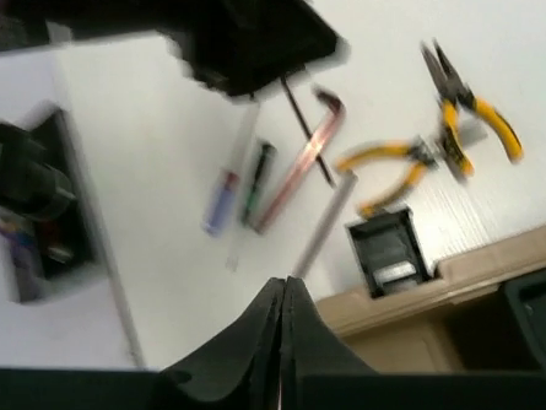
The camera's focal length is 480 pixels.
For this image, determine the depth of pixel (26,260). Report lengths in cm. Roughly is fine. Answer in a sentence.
The distance from the camera to pixel (26,260) comes out to 58 centimetres.

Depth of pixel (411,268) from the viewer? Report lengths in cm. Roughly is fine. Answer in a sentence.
The camera sees pixel (411,268) at a depth of 35 centimetres.

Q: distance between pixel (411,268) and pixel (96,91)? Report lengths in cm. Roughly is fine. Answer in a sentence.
The vector from pixel (411,268) to pixel (96,91) has a length of 47 centimetres.

